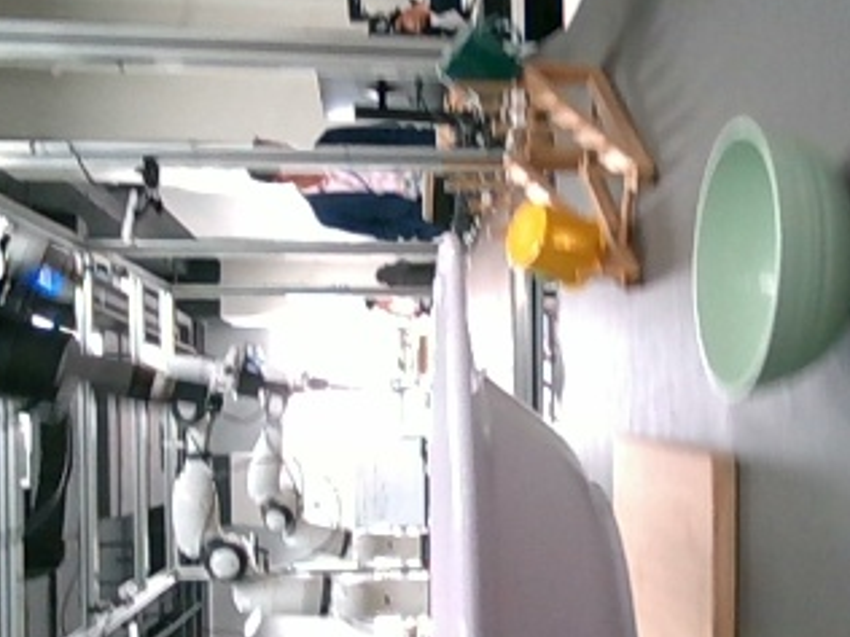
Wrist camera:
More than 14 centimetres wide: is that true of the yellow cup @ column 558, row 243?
no
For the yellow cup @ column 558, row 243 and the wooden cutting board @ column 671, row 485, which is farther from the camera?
the yellow cup
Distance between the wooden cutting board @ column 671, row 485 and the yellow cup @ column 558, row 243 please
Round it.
about 28 centimetres
